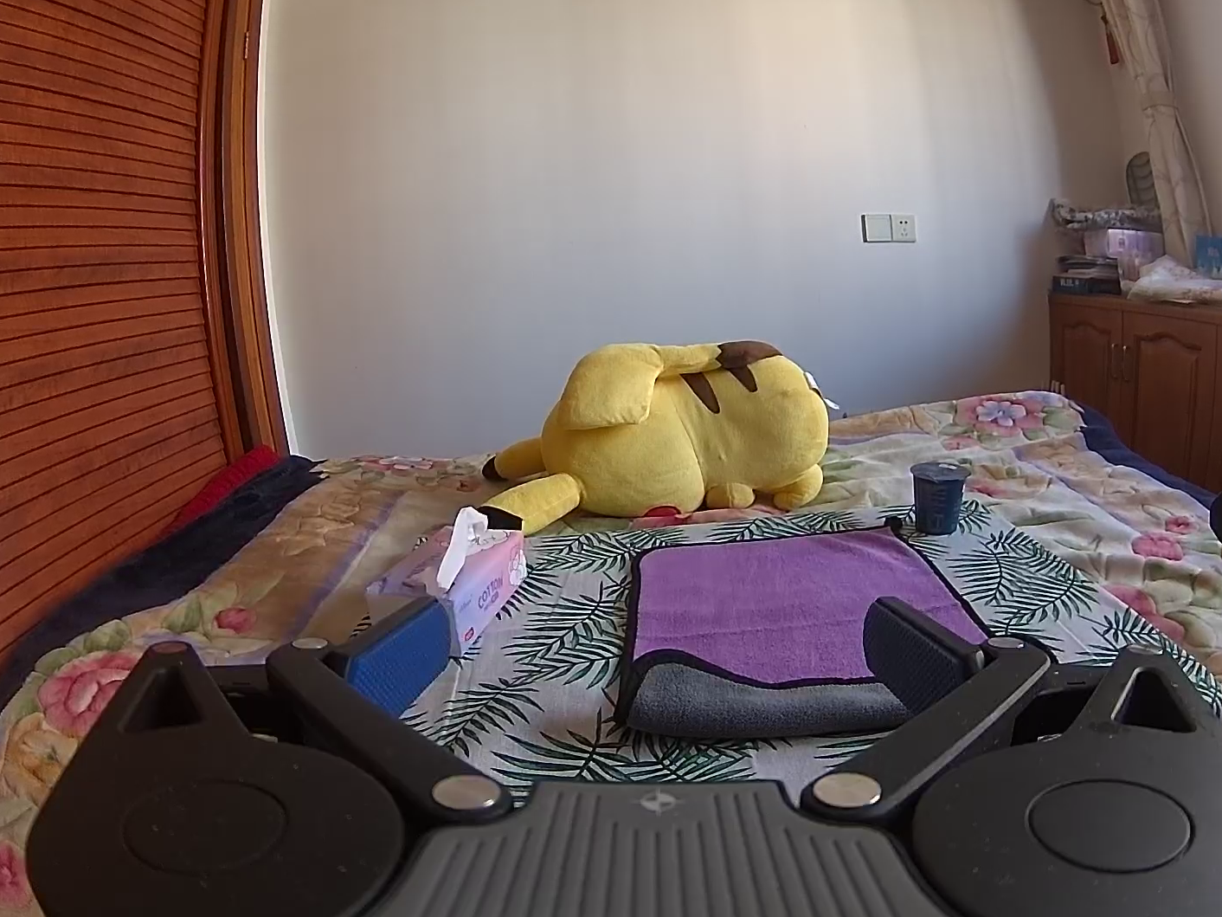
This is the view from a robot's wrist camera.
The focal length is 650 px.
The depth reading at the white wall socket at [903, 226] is 1646 mm.
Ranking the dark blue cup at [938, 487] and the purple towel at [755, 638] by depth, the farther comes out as the dark blue cup.
